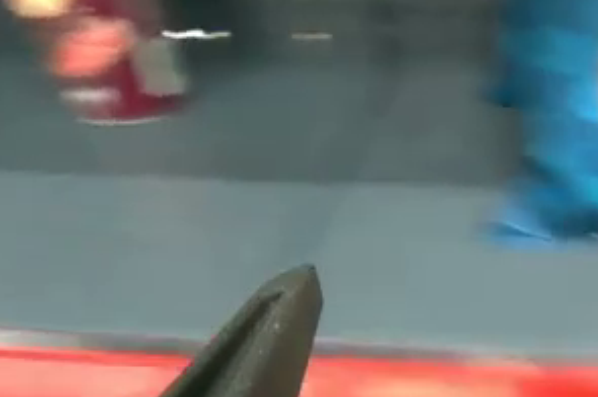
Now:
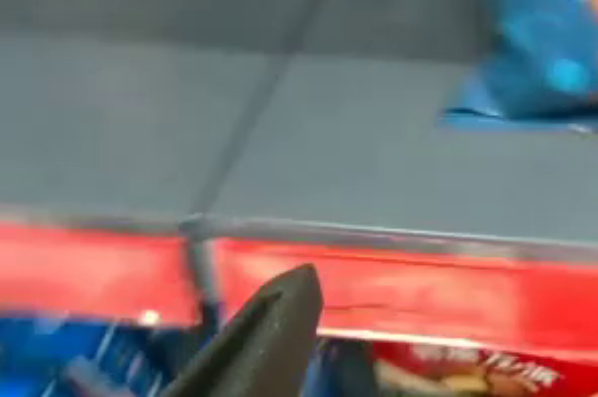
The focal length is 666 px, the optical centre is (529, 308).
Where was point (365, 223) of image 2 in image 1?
[416, 339]
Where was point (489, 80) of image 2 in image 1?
[528, 201]
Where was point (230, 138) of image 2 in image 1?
[281, 262]
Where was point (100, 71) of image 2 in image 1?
[158, 204]
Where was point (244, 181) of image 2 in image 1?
hidden
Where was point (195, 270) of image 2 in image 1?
hidden
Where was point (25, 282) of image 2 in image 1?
out of view
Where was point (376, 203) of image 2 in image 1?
[425, 319]
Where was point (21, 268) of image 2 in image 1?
[75, 391]
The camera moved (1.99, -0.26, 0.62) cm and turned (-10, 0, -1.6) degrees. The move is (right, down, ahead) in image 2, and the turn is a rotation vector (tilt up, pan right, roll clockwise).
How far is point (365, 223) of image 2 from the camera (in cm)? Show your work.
Same point in image 1: (416, 339)
Lens distortion: small
Without the rotation = (416, 339) rotated by (10, 0, 1.6) degrees = (416, 219)
Shift in x = 416 - 365 = 51 px
Pixels from centre = 416 - 529 = -113 px
Depth = (focal length * move right - pixels from centre * move ahead) / shift = (666 * 1.99 - (-113) * 0.62) / 51 = (1325.34 - (-70.06)) / 51 = 1395.4 / 51 = 27.4 cm
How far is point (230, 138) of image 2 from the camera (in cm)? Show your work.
Same point in image 1: (281, 262)
Lens distortion: small
Without the rotation = (281, 262) rotated by (10, 0, 1.6) degrees = (277, 135)
Shift in x = 277 - 230 = 47 px
Pixels from centre = 277 - 529 = -252 px
Depth = (focal length * move right - pixels from centre * move ahead) / shift = (666 * 1.99 - (-252) * 0.62) / 47 = (1325.34 - (-156.24)) / 47 = 1481.58 / 47 = 31.5 cm
